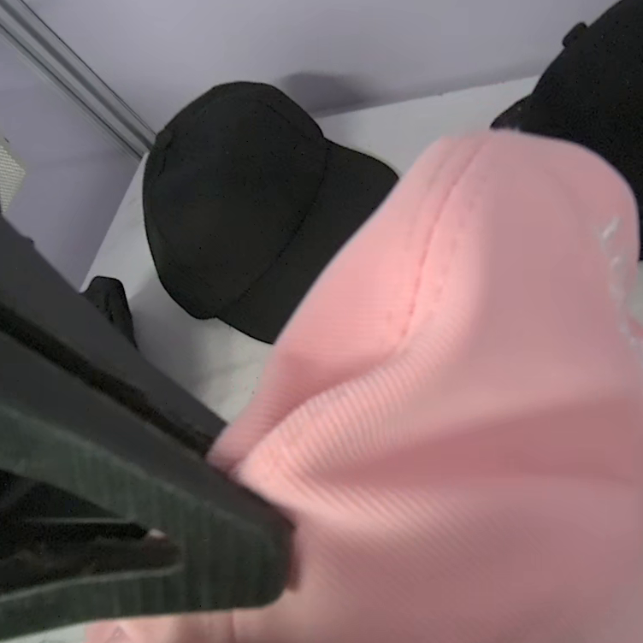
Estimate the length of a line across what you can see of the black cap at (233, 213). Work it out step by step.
Physical span: about 18.9 cm
Edges: (171, 295), (309, 116)
Span in the image = sqrt((309 - 171)^2 + (295 - 116)^2) = 226 px
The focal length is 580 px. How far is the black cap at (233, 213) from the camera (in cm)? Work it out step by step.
Depth = focal length * physical span / span in the image = 580 * 18.9 / 226 = 48.5 cm
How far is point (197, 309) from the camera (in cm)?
52.5
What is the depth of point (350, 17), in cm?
49.7
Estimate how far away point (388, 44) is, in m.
0.504
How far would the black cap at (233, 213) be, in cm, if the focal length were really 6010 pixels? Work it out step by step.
Depth = focal length * physical span / span in the image = 6010 * 18.9 / 226 = 502.6 cm
